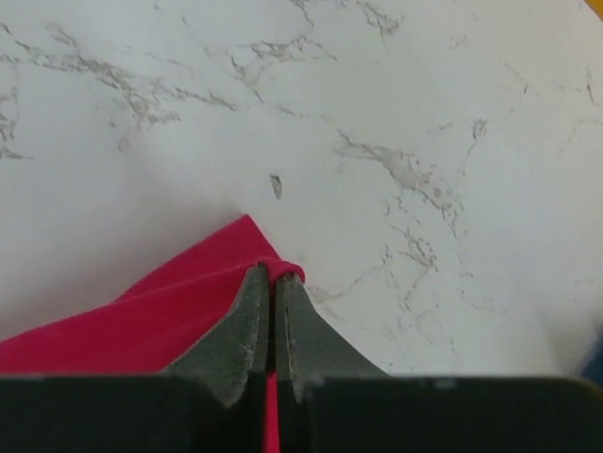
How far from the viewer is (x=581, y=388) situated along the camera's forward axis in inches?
1.39

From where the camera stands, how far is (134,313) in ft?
0.62

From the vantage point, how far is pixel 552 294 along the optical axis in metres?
0.26

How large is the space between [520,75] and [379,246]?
12.6 cm

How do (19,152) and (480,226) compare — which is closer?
(19,152)

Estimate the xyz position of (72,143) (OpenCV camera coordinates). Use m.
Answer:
(-0.109, -0.039, 0.238)

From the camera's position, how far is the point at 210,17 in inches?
10.15

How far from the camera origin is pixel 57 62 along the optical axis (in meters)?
0.24

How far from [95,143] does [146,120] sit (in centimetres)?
2.7

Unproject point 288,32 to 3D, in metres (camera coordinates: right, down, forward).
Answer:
(-0.007, -0.101, 0.263)

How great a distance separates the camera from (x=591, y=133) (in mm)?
281

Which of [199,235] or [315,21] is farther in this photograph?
[315,21]

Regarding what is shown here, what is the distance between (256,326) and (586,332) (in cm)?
22.6

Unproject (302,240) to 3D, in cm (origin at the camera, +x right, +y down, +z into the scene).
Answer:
(0.0, 0.7, 24.8)

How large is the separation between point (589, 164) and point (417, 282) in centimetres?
11.8

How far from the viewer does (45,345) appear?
187 millimetres

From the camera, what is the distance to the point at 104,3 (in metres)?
0.25

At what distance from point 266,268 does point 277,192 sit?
0.347 ft

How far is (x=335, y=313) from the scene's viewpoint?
0.807 feet

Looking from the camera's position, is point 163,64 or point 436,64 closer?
point 163,64
